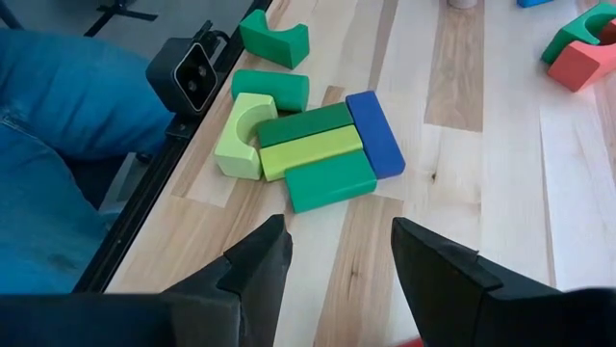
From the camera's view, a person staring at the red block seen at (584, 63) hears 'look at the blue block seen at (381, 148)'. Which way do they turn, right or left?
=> left
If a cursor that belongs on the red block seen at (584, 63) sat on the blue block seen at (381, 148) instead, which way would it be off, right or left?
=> left
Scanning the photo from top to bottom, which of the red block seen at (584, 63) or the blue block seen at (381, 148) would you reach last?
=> the blue block
